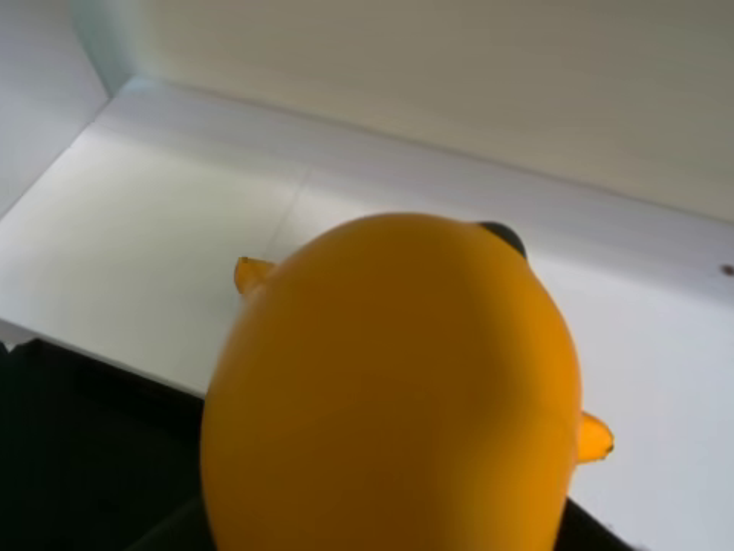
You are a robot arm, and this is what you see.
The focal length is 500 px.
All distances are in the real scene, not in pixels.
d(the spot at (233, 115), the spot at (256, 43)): 5.4 cm.
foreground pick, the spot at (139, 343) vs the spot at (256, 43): The spot at (139, 343).
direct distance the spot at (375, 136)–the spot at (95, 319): 19.8 cm.
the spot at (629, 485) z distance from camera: 21.4 cm.
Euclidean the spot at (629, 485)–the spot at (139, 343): 23.6 cm.
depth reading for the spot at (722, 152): 25.5 cm.
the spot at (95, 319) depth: 25.3 cm.
